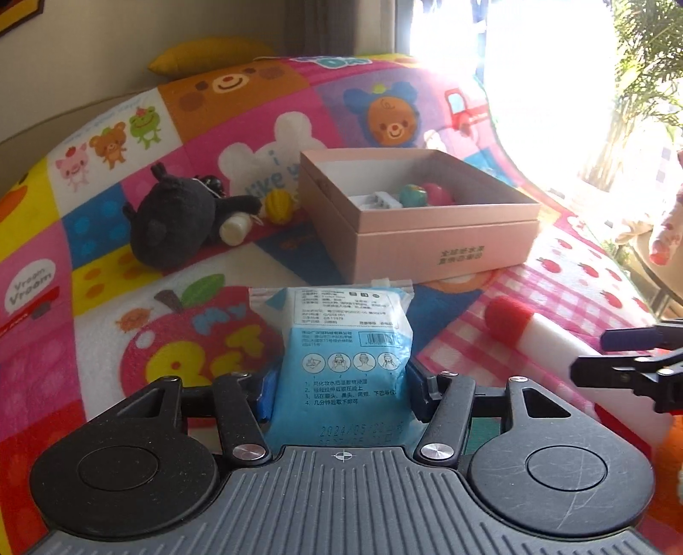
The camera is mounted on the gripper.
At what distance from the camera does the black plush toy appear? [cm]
23.6
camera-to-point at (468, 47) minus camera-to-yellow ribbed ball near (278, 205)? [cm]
162.7
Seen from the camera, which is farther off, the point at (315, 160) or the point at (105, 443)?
point at (315, 160)
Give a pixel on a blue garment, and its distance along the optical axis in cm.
can't see any blue garment
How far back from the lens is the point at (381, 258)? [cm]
23.1
